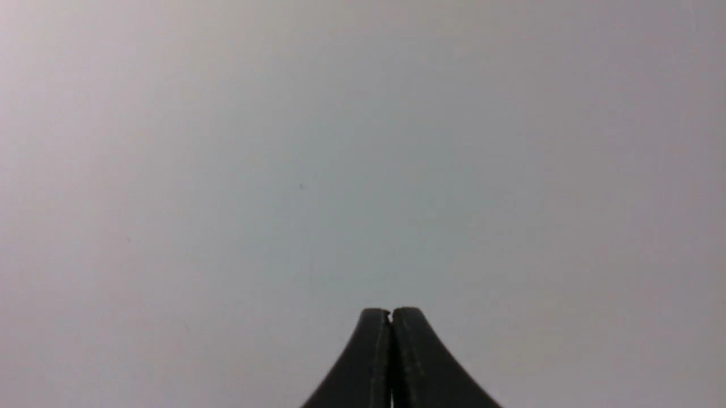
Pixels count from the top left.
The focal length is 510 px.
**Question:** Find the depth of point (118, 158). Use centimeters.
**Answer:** approximately 66.1 centimeters

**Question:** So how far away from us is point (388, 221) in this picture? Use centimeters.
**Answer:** approximately 61.6 centimeters

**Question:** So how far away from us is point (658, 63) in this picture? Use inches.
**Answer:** approximately 21.1 inches

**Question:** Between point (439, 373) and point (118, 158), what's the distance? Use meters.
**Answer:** approximately 0.674 meters

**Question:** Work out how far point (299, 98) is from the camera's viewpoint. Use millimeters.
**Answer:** approximately 603 millimeters

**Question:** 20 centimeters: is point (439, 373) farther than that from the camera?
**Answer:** nope

